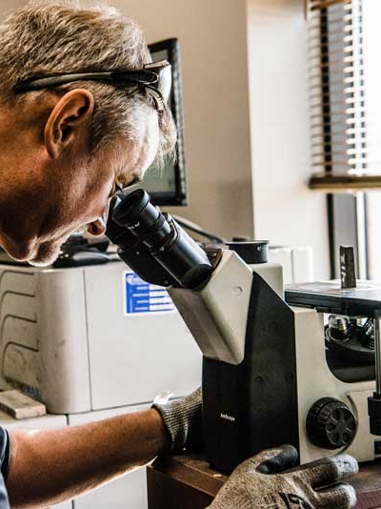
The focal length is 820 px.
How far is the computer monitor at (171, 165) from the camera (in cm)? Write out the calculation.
Edge pixels: (157, 41), (165, 206)
Real size ~ 39.3 cm
Size in pixels = sqrt((165 - 157)**2 + (206 - 41)**2) = 165 px
Depth = focal length * real size / size in pixels = 820 * 39.3 / 165 = 195.3 cm
